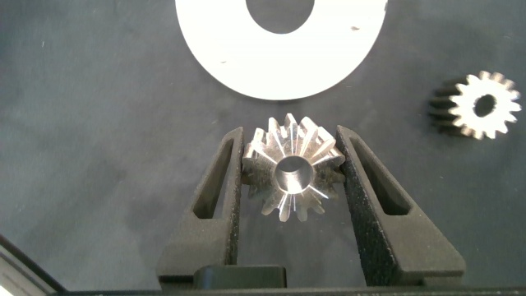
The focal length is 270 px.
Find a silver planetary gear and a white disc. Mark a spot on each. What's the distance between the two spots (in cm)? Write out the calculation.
Silver planetary gear: pixel (292, 159), depth ≈ 11.1 cm
White disc: pixel (273, 66), depth ≈ 18.1 cm
Offset in the image plane ≈ 6.1 cm
Depth offset = 18.1 − 11.1 = 7.0 cm
Total distance = √(offset in the image plane² + depth offset²) = √(6.1² + 7.0²) = 9.3 cm
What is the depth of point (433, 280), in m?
0.062
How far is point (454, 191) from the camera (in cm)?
19.6
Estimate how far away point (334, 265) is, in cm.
20.9
